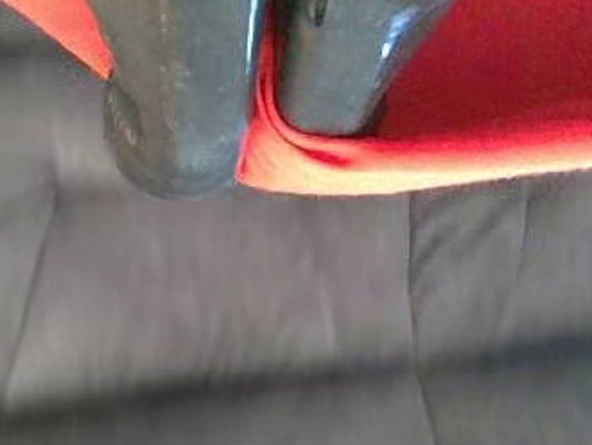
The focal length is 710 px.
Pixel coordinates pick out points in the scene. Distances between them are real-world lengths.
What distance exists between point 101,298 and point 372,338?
0.287 m

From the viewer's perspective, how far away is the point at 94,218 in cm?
63.0

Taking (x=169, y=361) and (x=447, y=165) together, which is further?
(x=169, y=361)

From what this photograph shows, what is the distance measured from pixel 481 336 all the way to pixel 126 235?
1.365ft

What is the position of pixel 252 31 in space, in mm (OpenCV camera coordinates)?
(-4, -17, 63)

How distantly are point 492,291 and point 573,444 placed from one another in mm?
179

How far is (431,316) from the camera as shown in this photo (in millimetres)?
793

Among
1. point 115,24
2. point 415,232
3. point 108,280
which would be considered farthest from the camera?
point 415,232

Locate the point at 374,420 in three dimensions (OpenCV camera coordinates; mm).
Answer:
(76, 196, 710)

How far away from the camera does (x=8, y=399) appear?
1.930ft

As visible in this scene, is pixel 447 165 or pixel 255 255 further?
pixel 255 255

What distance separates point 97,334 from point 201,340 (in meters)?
0.097

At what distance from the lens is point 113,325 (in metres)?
0.626

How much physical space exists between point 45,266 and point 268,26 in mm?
579

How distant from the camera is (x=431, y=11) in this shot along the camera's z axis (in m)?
0.062

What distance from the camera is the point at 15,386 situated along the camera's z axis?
1.938 ft

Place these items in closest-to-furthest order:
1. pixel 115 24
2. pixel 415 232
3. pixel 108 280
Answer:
1. pixel 115 24
2. pixel 108 280
3. pixel 415 232

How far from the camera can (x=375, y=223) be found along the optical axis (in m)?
0.764

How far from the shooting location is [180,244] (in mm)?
657

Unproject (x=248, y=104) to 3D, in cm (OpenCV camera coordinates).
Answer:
(-0.5, -1.2, 7.3)

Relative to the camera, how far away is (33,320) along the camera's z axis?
597 millimetres
